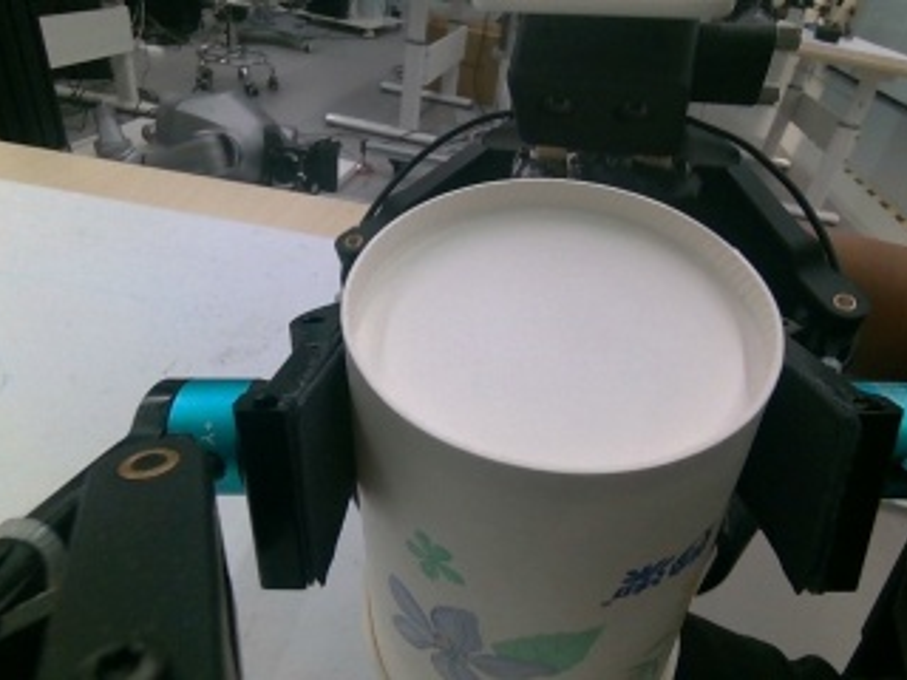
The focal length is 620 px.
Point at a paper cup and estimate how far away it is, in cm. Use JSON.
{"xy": [562, 324], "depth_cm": 8.7}
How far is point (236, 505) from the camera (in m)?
0.263
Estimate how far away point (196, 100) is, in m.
1.818
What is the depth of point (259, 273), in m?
0.422
